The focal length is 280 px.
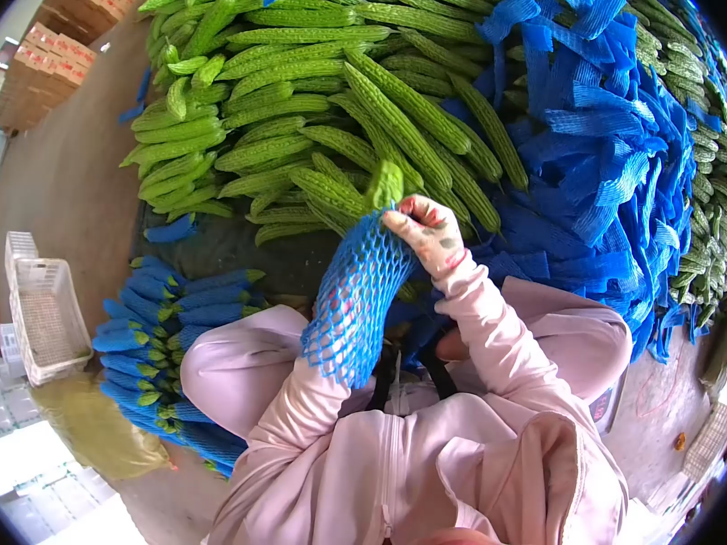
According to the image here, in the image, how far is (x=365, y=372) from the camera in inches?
12.51

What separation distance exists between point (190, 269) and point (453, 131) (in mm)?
835

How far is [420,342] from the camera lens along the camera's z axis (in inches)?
24.65

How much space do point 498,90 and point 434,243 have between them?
474 millimetres

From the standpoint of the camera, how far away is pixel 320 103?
1.609 ft

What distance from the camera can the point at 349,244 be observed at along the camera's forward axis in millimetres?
333

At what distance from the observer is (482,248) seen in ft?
1.81

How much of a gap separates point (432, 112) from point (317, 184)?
25.2 cm

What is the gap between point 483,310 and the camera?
0.30m

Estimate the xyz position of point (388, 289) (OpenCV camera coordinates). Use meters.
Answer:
(0.029, 0.019, 0.319)

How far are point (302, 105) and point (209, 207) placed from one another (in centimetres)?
42.9

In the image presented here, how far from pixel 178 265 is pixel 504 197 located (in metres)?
0.96

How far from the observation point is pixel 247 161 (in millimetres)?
562

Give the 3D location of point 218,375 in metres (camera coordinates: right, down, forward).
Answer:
(-0.192, 0.140, 0.319)

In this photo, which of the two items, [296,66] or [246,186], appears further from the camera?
[246,186]

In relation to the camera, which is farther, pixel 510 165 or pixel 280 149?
pixel 280 149

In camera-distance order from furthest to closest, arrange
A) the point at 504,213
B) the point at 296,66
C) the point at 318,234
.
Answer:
the point at 318,234 → the point at 504,213 → the point at 296,66

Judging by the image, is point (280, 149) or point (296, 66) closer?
point (296, 66)

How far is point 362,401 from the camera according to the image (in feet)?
1.45

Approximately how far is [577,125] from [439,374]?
0.50m

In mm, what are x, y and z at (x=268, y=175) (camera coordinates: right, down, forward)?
(-210, -217, 570)

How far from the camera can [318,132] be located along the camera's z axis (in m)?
0.51

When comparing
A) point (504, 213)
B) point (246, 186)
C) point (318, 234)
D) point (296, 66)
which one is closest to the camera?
point (296, 66)
